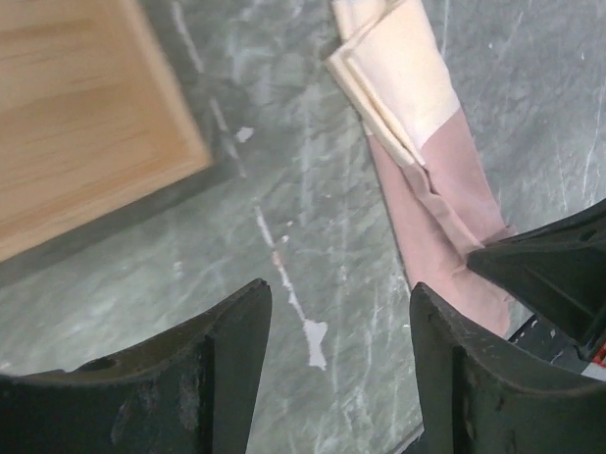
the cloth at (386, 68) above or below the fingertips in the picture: above
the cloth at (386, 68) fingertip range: 15.4 cm
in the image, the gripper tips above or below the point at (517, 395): above
